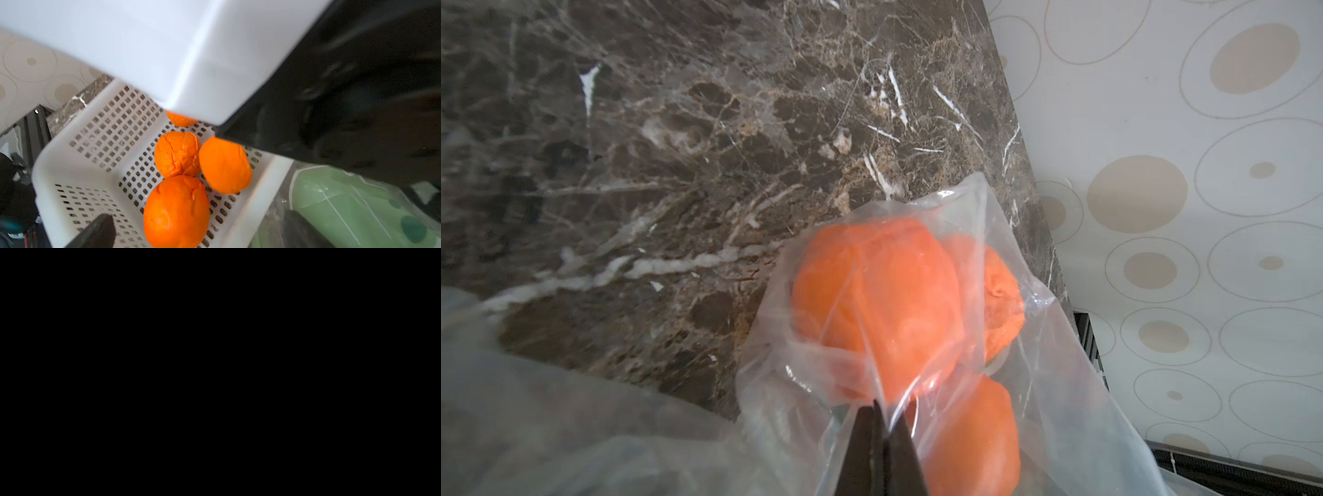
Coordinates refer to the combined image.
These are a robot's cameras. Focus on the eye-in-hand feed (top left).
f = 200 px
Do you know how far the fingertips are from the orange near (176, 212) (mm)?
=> About 118mm from the orange near (176, 212).
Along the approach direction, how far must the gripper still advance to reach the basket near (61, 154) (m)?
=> 0.149m more.
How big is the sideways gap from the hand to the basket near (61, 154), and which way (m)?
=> Just about 0.184m to the left.
